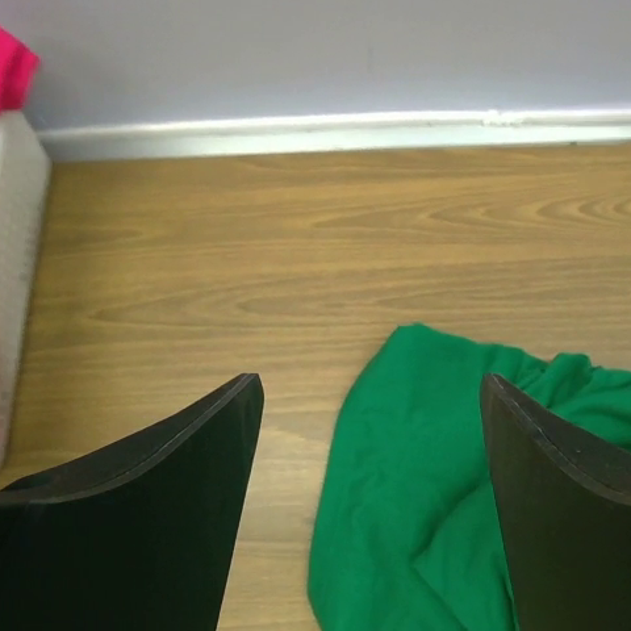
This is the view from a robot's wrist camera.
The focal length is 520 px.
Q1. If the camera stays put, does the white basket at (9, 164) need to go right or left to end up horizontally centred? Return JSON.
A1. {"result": "right"}

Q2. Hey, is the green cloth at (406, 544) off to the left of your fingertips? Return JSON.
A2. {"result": false}

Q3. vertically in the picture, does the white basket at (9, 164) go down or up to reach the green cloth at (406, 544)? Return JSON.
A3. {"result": "down"}

